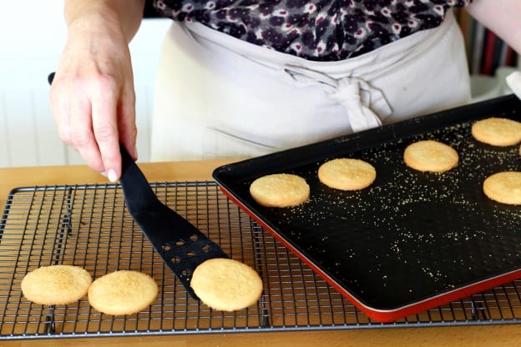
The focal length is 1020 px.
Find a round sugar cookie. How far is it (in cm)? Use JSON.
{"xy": [226, 284], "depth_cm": 93.2}
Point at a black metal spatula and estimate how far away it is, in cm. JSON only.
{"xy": [165, 227], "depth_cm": 98.5}
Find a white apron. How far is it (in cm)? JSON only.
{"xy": [293, 91], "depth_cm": 122.1}
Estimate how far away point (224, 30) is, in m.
1.213
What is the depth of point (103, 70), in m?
0.968
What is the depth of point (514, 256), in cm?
98.7
